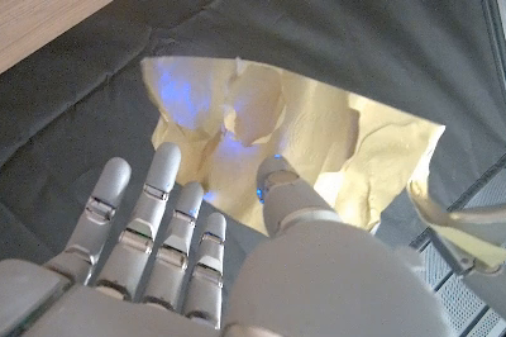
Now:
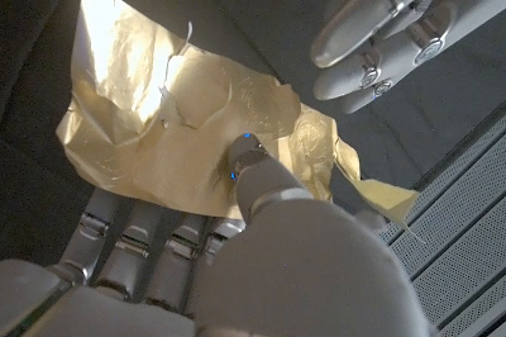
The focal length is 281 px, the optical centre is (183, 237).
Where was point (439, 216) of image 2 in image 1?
hidden
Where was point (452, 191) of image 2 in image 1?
hidden
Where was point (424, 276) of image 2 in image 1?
out of view
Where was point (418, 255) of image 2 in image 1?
out of view
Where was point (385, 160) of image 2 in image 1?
hidden
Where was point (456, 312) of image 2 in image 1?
out of view
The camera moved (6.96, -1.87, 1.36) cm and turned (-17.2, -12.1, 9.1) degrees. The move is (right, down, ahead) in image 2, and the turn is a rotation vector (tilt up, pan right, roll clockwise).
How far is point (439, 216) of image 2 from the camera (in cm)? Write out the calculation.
Same point in image 1: hidden, so can't triangulate
Estimated depth ≈ 128.7 cm
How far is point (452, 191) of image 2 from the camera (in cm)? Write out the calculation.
Same point in image 1: hidden, so can't triangulate
Estimated depth ≈ 129.0 cm
